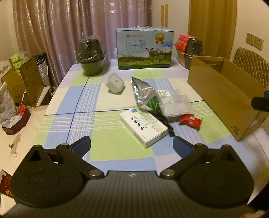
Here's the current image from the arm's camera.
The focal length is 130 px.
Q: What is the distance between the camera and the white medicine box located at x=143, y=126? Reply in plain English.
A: The camera is separated from the white medicine box located at x=143, y=126 by 30.5 cm.
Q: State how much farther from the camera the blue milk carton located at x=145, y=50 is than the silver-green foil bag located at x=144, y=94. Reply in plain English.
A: The depth offset of the blue milk carton located at x=145, y=50 relative to the silver-green foil bag located at x=144, y=94 is 17.0 cm.
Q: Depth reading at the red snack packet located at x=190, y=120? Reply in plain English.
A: The camera depth at the red snack packet located at x=190, y=120 is 31.5 cm.
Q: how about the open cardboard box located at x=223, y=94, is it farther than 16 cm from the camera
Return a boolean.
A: True
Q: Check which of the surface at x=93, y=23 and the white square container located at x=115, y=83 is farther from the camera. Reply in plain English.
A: Comparing the white square container located at x=115, y=83 and the surface at x=93, y=23, the more distant object is the surface at x=93, y=23.
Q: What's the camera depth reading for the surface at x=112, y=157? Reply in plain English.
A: The camera depth at the surface at x=112, y=157 is 26.6 cm.
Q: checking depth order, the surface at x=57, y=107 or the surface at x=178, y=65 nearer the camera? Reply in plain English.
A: From the camera's viewpoint, the closer of the surface at x=57, y=107 and the surface at x=178, y=65 is the surface at x=57, y=107.
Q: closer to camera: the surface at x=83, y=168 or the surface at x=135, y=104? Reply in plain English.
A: Comparing the surface at x=83, y=168 with the surface at x=135, y=104, the nearer to the camera is the surface at x=83, y=168.
